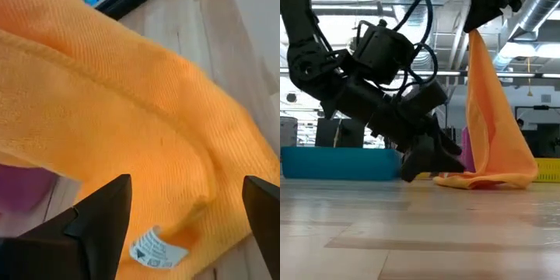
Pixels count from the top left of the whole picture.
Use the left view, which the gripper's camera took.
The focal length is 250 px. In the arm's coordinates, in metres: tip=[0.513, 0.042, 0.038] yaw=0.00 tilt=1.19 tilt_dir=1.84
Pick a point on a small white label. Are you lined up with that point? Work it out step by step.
Small white label: pixel (156, 251)
Where the gripper would land if lowered straight down: (219, 212)
Gap right in the image ≈ -0.030 m
Gap up in the image ≈ -0.017 m
Image right, in the arm's axes = (cos(yaw), sin(yaw)) = (cos(0.00), sin(0.00)) = (1.000, 0.000)
Image up, in the arm's axes = (-sin(yaw), cos(yaw)) = (0.000, 1.000)
Move = gap right × image right + gap up × image up = -0.030 × (1.000, 0.000) + (-0.017) × (0.000, 1.000) = (-0.030, -0.017) m
Goal = tip + move = (0.513, 0.042) + (-0.030, -0.017) = (0.483, 0.025) m
Length of the move = √((-0.030)² + (-0.017)²) = 0.034 m
Lined up (within 0.02 m)? 0.034 ≥ 0.02, so no
